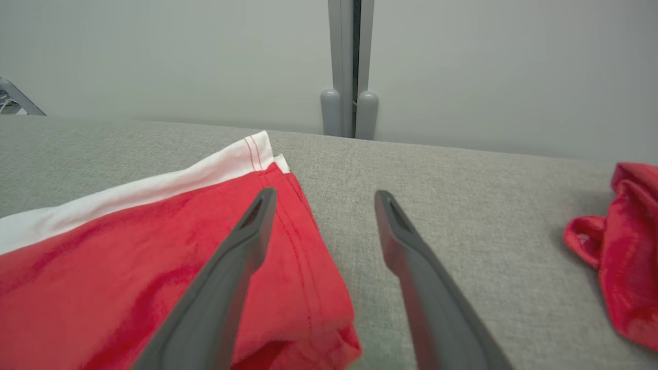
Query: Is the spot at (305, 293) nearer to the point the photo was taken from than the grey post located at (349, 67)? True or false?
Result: true
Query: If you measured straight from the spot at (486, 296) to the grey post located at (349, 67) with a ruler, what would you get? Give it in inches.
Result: 16.1 inches
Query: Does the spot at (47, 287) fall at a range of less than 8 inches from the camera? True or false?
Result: true
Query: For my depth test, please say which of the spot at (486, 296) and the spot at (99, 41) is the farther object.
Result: the spot at (99, 41)
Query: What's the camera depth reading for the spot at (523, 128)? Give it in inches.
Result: 17.5 inches
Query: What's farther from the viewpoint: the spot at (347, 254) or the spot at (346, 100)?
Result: the spot at (346, 100)
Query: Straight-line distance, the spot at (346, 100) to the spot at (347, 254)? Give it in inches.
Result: 15.6 inches
